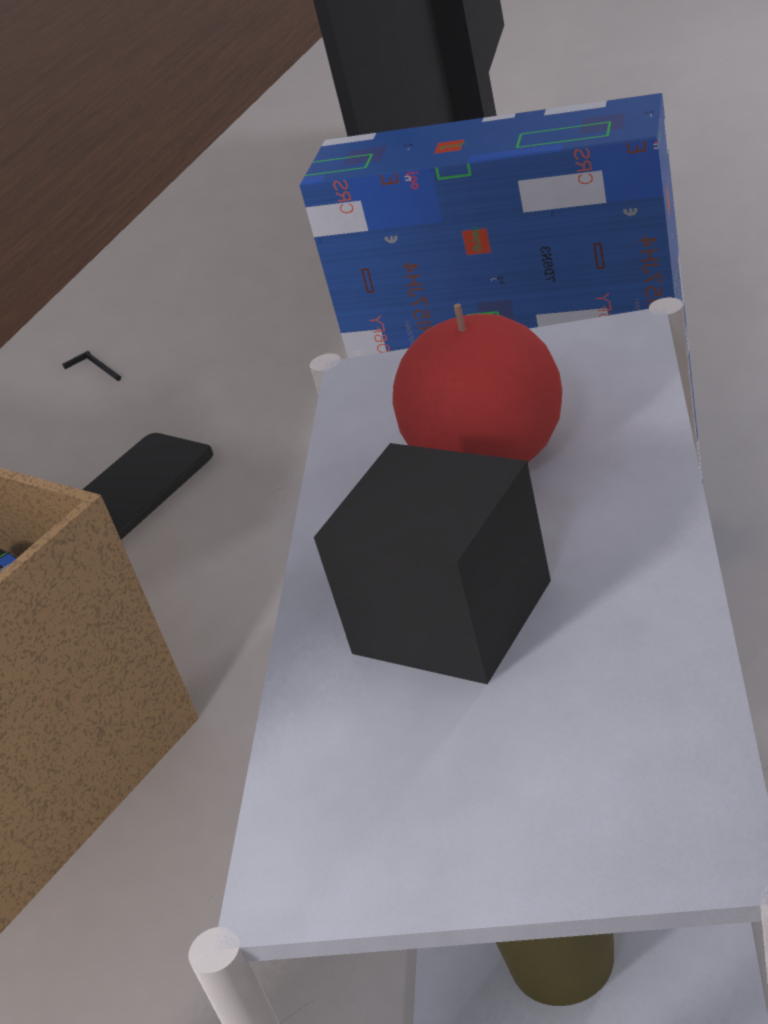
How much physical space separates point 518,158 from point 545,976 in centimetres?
38.3

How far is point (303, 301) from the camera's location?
120.4cm

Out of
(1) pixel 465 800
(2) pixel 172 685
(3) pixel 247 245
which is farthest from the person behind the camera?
(3) pixel 247 245

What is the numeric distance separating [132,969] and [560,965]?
0.745 feet

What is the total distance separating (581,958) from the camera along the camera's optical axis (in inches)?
22.39

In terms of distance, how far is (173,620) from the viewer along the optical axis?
88.2cm

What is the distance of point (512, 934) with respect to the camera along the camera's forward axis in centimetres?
35.6

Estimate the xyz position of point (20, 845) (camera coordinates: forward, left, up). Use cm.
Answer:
(70.5, 19.1, -17.6)

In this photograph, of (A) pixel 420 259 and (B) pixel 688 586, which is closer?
(B) pixel 688 586

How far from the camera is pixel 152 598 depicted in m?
0.906

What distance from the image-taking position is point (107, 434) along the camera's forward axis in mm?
1095

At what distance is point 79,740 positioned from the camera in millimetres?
725

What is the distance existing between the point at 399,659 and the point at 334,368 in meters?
0.203

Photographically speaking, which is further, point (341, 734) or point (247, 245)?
point (247, 245)

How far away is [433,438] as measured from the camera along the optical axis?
48.5 cm

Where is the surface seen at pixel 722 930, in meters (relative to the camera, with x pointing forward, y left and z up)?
(0.604, -0.153, -0.189)

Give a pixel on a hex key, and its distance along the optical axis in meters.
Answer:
(94,361), 1.193 meters

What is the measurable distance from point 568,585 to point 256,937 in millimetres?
159
